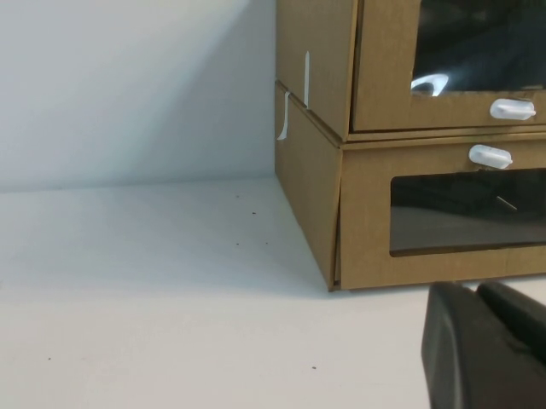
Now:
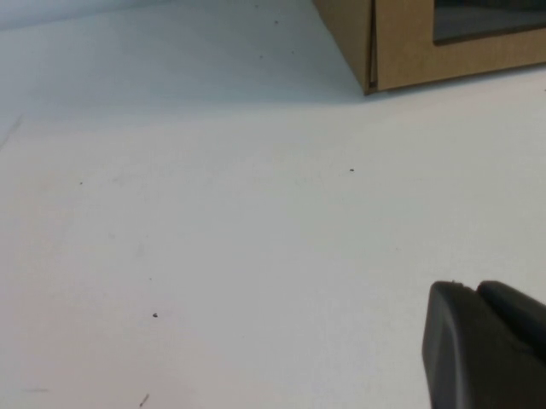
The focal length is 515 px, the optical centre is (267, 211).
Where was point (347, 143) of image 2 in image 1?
[311, 338]
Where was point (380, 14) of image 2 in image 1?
[344, 227]
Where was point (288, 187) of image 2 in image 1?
[252, 380]
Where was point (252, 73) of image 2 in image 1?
[228, 259]
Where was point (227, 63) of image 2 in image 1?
[206, 246]
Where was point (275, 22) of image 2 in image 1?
[254, 213]
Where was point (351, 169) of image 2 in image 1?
[313, 367]
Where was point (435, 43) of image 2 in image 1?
[391, 254]
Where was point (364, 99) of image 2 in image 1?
[328, 295]
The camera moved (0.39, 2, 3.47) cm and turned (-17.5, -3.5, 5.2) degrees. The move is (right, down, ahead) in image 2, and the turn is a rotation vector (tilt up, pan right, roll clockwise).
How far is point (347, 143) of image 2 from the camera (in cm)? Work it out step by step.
Match in image 1: (311, 338)
Lens distortion: small
With the camera's turn undone = (311, 338) rotated by (17.5, 3.5, -5.2) degrees = (346, 173)
Disparity in y = 173 - 143 = 30 px
Pixels from centre = 173 - 211 = -38 px
Depth = (focal length · move down - pixels from centre · move ahead) / disparity = (515 · 2 - (-38) · 3.47) / 30 = (1030 - (-131.86)) / 30 = 1161.86 / 30 = 38.7 cm
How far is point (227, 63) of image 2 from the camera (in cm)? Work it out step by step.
Match in image 1: (206, 246)
Lens distortion: small
With the camera's turn undone = (206, 246) rotated by (17.5, 3.5, -5.2) degrees = (233, 91)
Disparity in y = 91 - 63 = 28 px
Pixels from centre = 91 - 211 = -120 px
Depth = (focal length · move down - pixels from centre · move ahead) / disparity = (515 · 2 - (-120) · 3.47) / 28 = (1030 - (-416.4)) / 28 = 1446.4 / 28 = 51.7 cm
